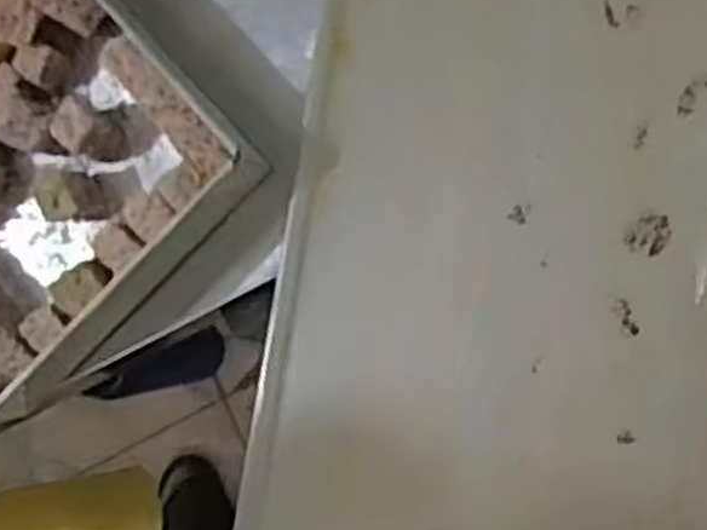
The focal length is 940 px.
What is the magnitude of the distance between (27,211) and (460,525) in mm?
310

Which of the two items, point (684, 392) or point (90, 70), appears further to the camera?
point (90, 70)

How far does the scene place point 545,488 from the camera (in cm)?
48.0

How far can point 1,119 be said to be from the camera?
58.6cm

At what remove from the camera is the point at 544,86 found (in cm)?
49.0

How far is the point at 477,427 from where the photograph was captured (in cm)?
48.9

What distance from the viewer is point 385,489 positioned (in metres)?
0.502

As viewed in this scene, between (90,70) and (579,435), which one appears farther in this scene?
(90,70)

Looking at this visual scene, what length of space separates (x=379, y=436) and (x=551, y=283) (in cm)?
12.0

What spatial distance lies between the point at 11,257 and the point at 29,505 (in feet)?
0.693

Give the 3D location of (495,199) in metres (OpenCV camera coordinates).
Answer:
(0.076, -0.035, 0.496)

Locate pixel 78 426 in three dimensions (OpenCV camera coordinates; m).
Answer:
(-0.390, 0.243, 1.559)

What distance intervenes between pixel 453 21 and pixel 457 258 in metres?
0.126

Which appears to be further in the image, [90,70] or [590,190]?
[90,70]

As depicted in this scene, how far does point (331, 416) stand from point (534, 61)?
21.6 cm

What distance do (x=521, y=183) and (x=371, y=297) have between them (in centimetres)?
10.0

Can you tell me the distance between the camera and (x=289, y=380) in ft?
1.730

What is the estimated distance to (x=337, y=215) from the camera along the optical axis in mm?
524

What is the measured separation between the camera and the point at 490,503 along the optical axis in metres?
0.487

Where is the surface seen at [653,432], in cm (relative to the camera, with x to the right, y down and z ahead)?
(15.4, 8.7, 46.6)

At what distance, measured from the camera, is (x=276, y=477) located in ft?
1.714
